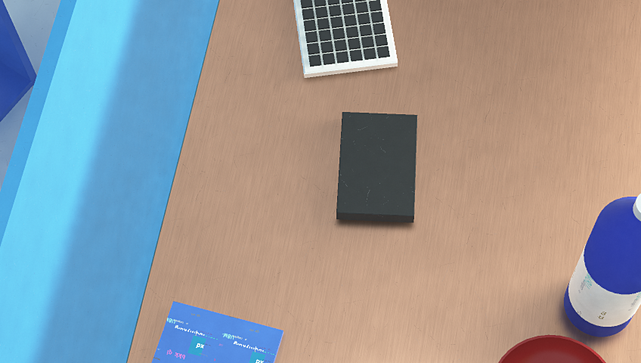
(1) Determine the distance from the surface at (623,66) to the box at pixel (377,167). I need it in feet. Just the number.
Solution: 1.2
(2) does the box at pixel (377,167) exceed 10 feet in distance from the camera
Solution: Nope
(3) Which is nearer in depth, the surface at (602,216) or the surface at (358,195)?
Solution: surface at (602,216)
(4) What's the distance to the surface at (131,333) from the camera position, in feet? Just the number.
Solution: 7.2
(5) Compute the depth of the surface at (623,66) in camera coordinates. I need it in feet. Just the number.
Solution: 5.8
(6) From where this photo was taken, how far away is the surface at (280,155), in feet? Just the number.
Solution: 5.6
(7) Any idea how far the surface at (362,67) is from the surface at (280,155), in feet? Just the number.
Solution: 0.6
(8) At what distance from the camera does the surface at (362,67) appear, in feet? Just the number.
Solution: 5.8
